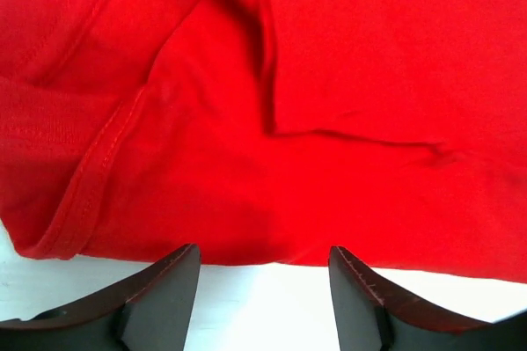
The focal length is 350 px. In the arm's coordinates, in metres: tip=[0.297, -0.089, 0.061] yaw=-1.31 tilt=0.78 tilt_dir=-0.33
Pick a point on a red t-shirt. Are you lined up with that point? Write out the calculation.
Red t-shirt: at (259, 131)
Spot straight below the gripper: (227, 227)
Offset right in the image ≈ 0.019 m
Offset up in the image ≈ 0.050 m
Image right, in the arm's axes = (cos(yaw), sin(yaw)) = (cos(-1.31), sin(-1.31)) = (0.258, -0.966)
Image up, in the arm's axes = (-sin(yaw), cos(yaw)) = (0.966, 0.258)
Move = offset right × image right + offset up × image up = 0.019 × (0.258, -0.966) + 0.050 × (0.966, 0.258) = (0.053, -0.005) m
Goal = tip + move = (0.297, -0.089) + (0.053, -0.005) = (0.350, -0.094) m
Distance to move = √(0.053² + (-0.005)²) = 0.053 m
Lined up (within 0.02 m)? 0.053 ≥ 0.02, so no
